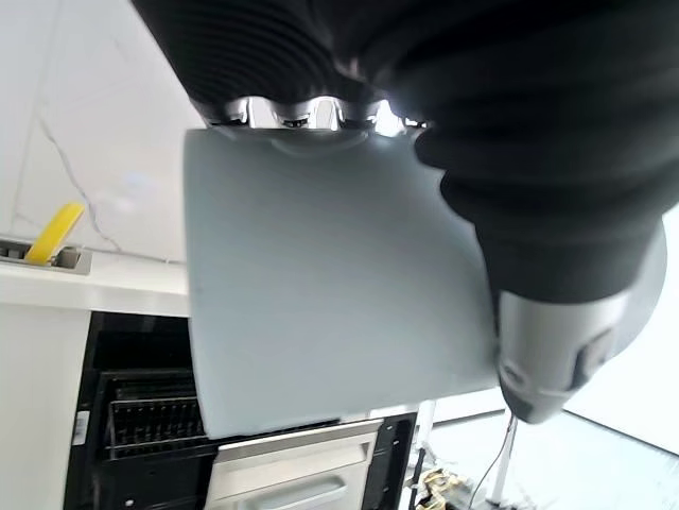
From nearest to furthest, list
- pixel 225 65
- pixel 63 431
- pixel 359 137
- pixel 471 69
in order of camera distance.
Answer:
1. pixel 471 69
2. pixel 225 65
3. pixel 359 137
4. pixel 63 431

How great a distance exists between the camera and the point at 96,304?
0.60m

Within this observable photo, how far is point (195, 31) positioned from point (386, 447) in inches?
33.05

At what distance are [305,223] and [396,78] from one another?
38 millimetres

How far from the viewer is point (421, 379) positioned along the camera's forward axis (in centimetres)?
8.4

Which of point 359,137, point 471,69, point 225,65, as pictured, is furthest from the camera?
point 359,137

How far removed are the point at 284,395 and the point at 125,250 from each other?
1127 mm

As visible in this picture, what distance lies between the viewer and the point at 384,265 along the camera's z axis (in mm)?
83

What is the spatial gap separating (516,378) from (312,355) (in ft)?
0.17

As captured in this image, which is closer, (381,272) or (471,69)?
(471,69)

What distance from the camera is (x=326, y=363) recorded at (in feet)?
0.26

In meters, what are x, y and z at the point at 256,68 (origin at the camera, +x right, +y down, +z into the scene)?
(-0.020, -0.047, 0.076)

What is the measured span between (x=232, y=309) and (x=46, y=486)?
34.63 inches

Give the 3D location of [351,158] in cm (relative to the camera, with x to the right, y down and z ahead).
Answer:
(0.1, -3.1, 8.9)

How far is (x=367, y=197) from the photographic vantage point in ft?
0.28

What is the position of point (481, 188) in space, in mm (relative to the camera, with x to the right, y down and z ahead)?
(24, -15, 60)

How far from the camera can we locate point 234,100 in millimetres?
92

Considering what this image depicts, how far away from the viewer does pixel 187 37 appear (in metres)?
0.07

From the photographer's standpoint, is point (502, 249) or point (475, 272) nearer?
point (502, 249)

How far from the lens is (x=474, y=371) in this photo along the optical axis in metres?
0.09

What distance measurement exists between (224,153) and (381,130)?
62mm

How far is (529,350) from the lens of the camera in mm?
75

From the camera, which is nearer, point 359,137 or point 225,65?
point 225,65
